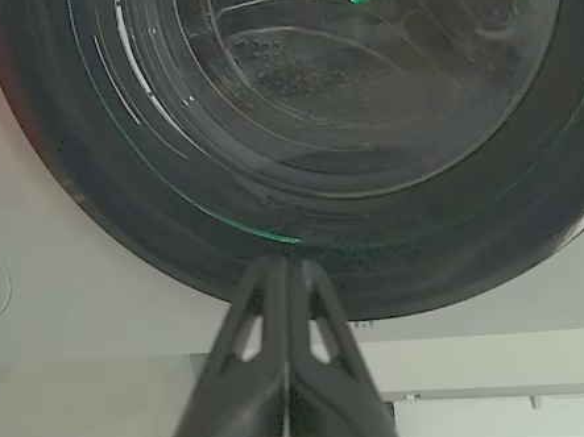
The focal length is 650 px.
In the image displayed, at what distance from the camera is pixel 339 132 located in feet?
1.614

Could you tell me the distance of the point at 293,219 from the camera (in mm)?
482

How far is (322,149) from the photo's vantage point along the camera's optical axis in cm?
49.7

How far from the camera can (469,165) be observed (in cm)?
46.2

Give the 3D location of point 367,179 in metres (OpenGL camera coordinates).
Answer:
(0.057, 0.029, -0.491)

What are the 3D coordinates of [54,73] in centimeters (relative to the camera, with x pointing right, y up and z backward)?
(-16.1, 9.9, -43.8)

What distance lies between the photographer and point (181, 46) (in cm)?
47.2

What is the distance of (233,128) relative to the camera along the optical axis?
49.6 centimetres

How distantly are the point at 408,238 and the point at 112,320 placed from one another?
0.269 meters

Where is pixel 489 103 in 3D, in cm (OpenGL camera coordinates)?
(14.2, 8.3, -46.2)

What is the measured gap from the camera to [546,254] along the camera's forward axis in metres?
0.469

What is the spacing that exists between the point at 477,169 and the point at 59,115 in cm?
29.6

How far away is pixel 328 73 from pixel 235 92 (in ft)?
0.238

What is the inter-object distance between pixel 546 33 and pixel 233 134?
23.5cm

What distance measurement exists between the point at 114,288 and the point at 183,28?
228mm

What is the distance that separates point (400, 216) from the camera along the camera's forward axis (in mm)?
473

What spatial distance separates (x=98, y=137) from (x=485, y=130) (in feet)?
0.907

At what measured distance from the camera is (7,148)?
503 millimetres
